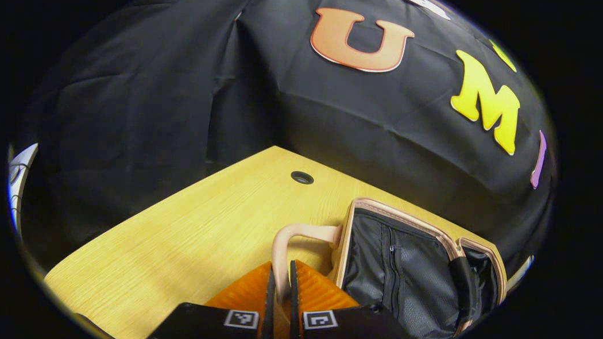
[INFO] sensor-to-wooden table at (181, 246) distance: 0.163m
[INFO] larger camera distance the spot at (346, 125) or the spot at (288, 141): The spot at (288, 141)
[INFO] estimated depth of the spot at (322, 218): 0.303m
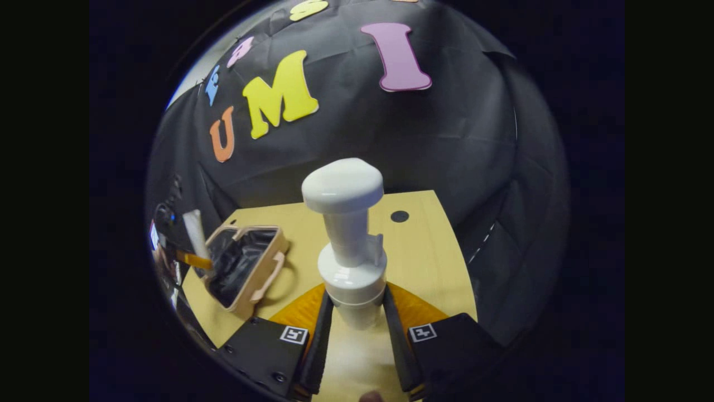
[INFO] sensor-to-white pump bottle at (350, 262) distance: 0.098m
[INFO] larger camera distance the spot at (384, 353) or the spot at (242, 237): The spot at (242, 237)
[INFO] estimated depth of the spot at (278, 322): 0.077m
